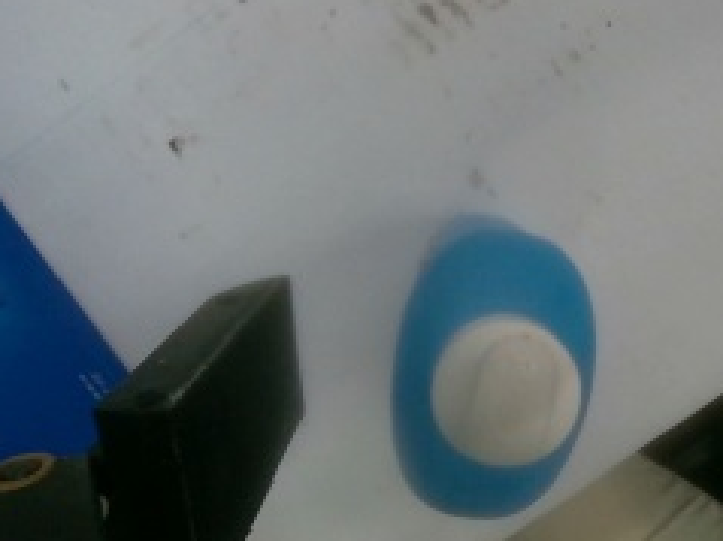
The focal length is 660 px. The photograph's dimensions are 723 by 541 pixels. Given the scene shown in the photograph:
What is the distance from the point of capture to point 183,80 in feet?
1.085

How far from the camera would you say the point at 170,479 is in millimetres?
75

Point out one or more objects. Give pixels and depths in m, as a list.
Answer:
- white cap (503, 388): 0.128 m

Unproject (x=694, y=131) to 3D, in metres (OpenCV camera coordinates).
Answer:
(0.163, -0.069, 0.303)

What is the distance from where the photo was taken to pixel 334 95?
12.72 inches

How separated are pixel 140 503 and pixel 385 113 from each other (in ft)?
0.877

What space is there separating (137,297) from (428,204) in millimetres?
150

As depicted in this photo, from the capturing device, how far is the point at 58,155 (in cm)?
34.1

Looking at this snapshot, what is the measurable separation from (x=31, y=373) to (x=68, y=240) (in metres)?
0.081

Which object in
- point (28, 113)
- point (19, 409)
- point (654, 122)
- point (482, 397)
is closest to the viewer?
point (482, 397)

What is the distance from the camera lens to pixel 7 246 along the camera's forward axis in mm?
325

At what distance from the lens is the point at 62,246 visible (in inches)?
13.57

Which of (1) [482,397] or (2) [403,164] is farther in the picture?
(2) [403,164]

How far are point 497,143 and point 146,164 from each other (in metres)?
0.169

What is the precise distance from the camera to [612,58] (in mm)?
305

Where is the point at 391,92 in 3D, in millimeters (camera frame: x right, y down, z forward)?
(16, -85, 320)

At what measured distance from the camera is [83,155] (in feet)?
1.114

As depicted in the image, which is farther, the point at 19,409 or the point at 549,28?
the point at 549,28
